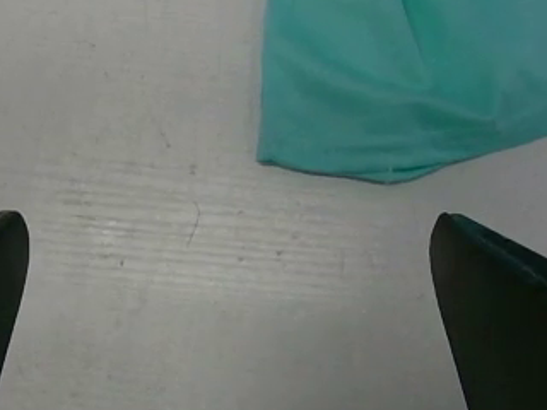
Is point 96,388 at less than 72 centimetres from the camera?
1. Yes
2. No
1.
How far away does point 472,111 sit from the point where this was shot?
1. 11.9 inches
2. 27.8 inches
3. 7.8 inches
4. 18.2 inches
1.
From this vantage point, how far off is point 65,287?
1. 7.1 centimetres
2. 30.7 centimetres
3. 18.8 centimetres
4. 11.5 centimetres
2.
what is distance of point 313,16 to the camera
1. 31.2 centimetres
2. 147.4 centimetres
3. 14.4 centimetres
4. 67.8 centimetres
1.
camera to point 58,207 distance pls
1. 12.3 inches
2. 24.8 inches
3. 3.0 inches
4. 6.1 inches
1.
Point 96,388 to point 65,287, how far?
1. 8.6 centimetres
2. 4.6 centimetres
2.
